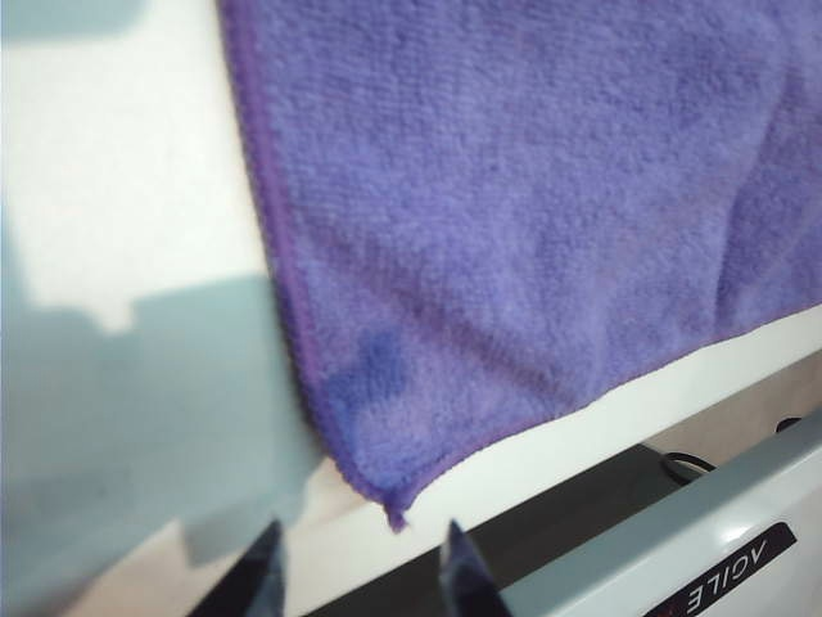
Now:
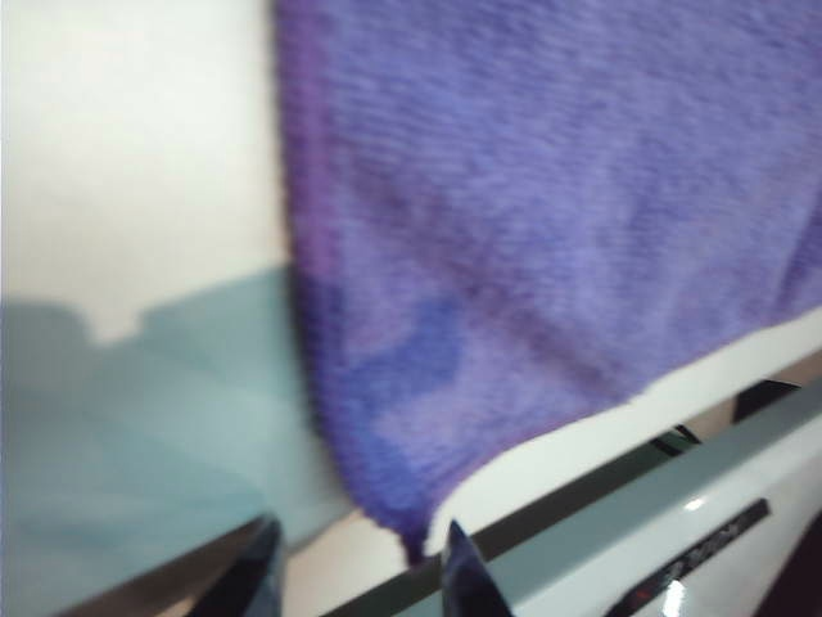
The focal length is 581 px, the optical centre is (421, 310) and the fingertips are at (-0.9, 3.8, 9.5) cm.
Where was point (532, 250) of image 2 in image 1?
[453, 275]
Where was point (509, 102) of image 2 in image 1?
[416, 172]
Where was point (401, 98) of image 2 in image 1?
[334, 176]
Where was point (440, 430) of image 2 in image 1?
[414, 428]
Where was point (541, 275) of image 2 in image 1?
[466, 294]
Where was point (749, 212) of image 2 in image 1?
[650, 239]
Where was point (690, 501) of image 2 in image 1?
[702, 527]
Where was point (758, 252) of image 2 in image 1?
[680, 273]
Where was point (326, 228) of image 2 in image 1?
[295, 267]
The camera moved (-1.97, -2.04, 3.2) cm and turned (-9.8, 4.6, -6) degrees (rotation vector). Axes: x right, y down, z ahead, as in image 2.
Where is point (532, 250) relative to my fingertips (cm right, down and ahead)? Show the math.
Same point in image 1: (453, 275)
Lens distortion: small
With the camera's turn undone = (453, 275) rotated by (9.8, -4.6, 6) degrees = (415, 175)
Parallax in x = 415 - 532 = -117 px
Pixels from centre = 415 - 421 = -6 px
Depth = (focal length * move right - pixels from centre * move ahead) / parallax = (581 * (-1.97) - (-6) * 3.2) / (-117) = (-1144.57 - (-19.2)) / (-117) = -1125.37 / (-117) = 9.6 cm
Right of the camera = (x - centre x) * depth / focal length = (532 - 421) * 9.6 / 581 = 1.8 cm
Down from the camera = (y - centre y) * depth / focal length = (250 - 310) * 9.6 / 581 = -1.0 cm
From the fingertips = (right, down, depth) - fingertips = (1.8, -1.0, 9.6) - (-0.9, 3.8, 9.5) = (2.7, -4.8, 0.1) cm
Would the fingertips close on that exact spot? no
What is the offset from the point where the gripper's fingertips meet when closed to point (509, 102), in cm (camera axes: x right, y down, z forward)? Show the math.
Same point in image 1: (416, 172)
Lens distortion: small
With the camera's turn undone = (416, 172) rotated by (9.8, -4.6, 6) degrees = (388, 59)
Parallax in x = 388 - 509 = -121 px
Pixels from centre = 388 - 421 = -33 px
Depth = (focal length * move right - pixels from centre * move ahead) / parallax = (581 * (-1.97) - (-33) * 3.2) / (-121) = (-1144.57 - (-105.6)) / (-121) = -1038.97 / (-121) = 8.6 cm
Right of the camera = (x - centre x) * depth / focal length = (509 - 421) * 8.6 / 581 = 1.3 cm
Down from the camera = (y - centre y) * depth / focal length = (102 - 310) * 8.6 / 581 = -3.1 cm
From the fingertips = (right, down, depth) - fingertips = (1.3, -3.1, 8.6) - (-0.9, 3.8, 9.5) = (2.2, -6.9, -0.9) cm
Would the fingertips close on that exact spot? no
